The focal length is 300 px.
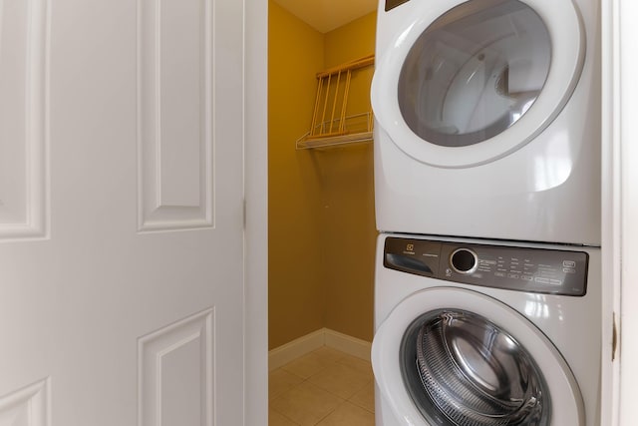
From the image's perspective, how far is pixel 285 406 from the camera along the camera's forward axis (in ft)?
5.42

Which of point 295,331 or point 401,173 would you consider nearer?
point 401,173

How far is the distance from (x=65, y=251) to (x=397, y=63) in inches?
35.3

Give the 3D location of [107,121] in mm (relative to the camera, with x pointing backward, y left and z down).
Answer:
(-492, 347, -150)

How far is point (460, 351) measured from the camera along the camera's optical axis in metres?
0.89

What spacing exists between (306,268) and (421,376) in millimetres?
1422

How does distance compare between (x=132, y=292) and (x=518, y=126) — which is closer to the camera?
(x=132, y=292)

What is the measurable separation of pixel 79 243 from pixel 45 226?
5cm

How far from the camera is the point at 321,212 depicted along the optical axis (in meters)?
2.38

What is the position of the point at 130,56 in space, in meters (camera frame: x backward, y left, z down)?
(-0.53, 0.33, -0.27)

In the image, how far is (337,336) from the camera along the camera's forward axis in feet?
7.50

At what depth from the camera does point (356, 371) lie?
6.52 feet

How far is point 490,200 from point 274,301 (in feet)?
5.37

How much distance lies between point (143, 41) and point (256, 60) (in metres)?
0.37

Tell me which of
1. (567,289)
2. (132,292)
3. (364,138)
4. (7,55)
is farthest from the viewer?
(364,138)

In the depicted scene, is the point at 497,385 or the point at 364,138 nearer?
the point at 497,385

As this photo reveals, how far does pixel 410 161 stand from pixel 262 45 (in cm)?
56

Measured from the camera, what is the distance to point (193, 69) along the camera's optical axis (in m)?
0.66

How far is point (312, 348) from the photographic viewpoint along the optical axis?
2.28m

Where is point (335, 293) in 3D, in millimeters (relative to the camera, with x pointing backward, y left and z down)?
(-2312, -127, 622)

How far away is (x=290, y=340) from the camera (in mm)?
2148

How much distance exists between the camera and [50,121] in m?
0.43

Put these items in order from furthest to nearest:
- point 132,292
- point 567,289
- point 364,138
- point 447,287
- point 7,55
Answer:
point 364,138, point 447,287, point 567,289, point 132,292, point 7,55
